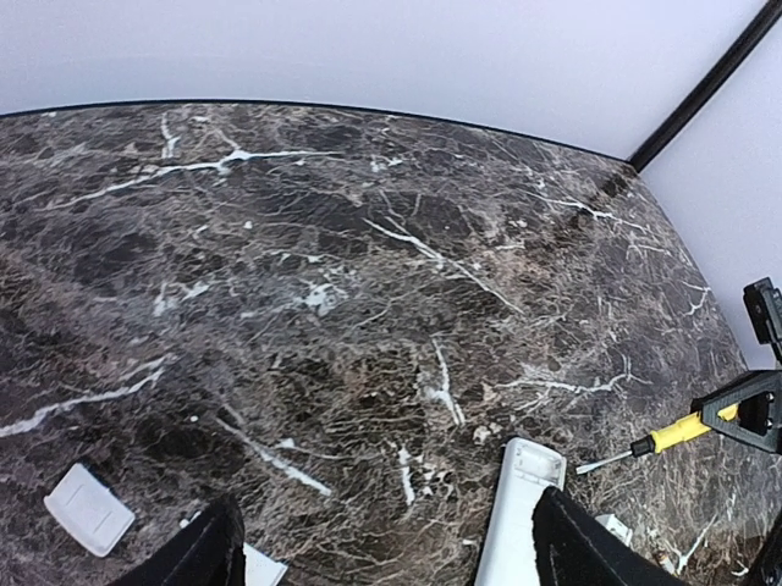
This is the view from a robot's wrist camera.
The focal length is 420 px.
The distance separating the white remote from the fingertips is 0.230 m.
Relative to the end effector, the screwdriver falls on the right.
